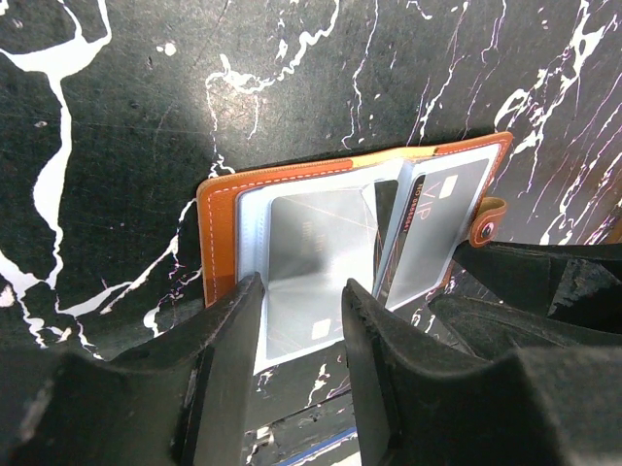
The lateral shift required before the jaws line up with the grey credit card seen at [325, 230] is 0.010 m to the right.
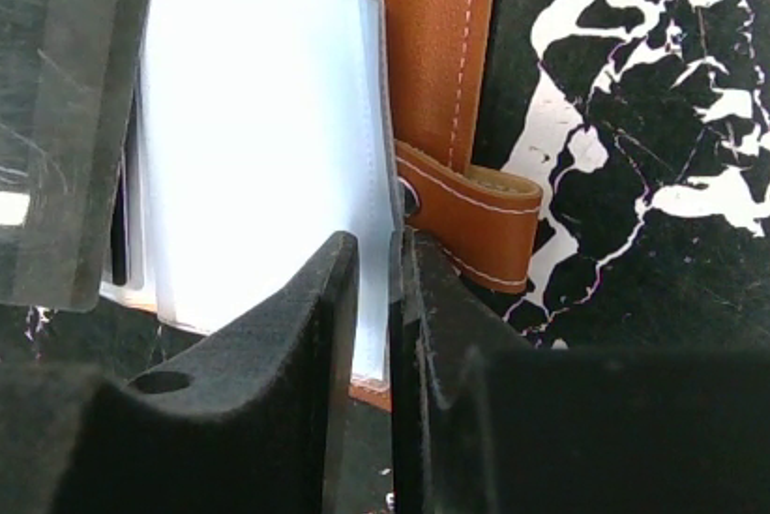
The lateral shift required before the jaws line up with the strap seen at [480, 214] is 0.021 m to the right.
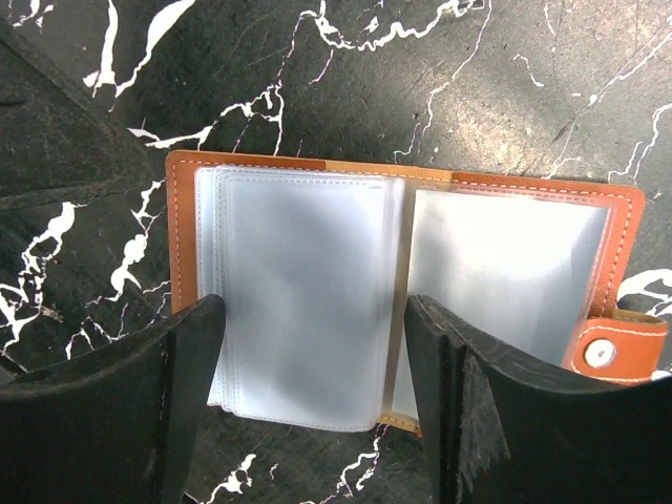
The lateral shift required before the jaws line up with the card holder seen at [263, 215] is 0.017 m to the left.
